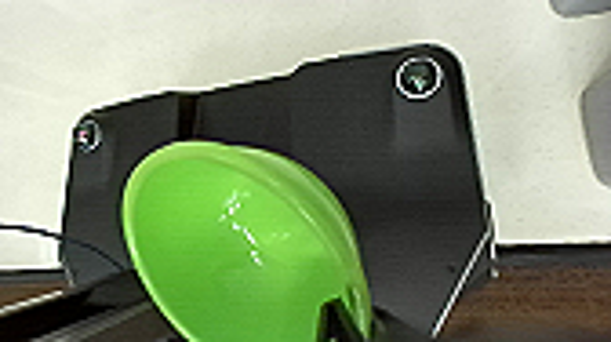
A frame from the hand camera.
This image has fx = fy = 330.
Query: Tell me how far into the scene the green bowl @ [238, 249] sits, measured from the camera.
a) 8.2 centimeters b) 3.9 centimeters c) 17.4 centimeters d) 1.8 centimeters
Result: c
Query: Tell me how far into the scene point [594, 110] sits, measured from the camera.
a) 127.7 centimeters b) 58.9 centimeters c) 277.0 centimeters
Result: b
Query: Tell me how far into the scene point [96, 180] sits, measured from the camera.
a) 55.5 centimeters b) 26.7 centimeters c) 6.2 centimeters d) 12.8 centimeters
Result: a
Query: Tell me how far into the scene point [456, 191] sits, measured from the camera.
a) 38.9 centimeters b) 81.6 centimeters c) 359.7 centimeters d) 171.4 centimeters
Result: a
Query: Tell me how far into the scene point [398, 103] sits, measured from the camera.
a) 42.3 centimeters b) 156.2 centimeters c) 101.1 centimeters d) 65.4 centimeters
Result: a
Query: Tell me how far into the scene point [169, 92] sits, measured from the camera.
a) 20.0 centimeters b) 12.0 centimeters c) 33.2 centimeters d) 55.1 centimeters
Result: d
